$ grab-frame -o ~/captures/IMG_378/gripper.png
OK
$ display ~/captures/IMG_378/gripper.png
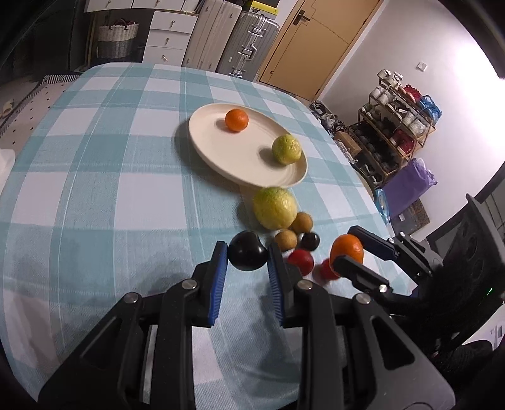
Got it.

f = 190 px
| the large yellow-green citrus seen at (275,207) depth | 9.2 in |
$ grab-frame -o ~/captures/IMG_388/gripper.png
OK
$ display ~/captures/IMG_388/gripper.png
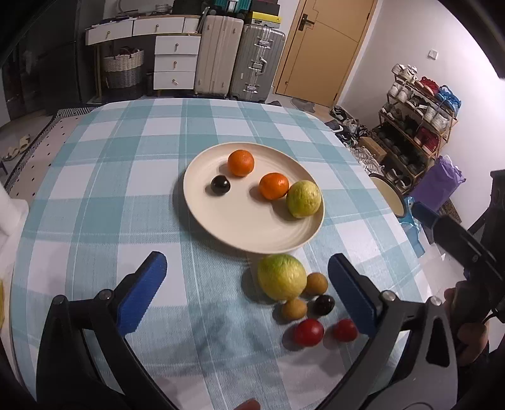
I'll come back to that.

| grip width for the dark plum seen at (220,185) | 1.1 in |
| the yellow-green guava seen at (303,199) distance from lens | 10.8 in |
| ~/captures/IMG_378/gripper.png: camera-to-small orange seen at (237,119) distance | 13.5 in |
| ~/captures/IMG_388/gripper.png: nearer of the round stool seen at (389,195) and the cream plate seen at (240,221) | the cream plate |
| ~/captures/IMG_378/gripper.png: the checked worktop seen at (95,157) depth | 8.4 in |
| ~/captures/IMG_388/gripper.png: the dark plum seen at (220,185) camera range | 11.5 in |
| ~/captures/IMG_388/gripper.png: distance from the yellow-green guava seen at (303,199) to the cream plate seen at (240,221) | 3.9 in |
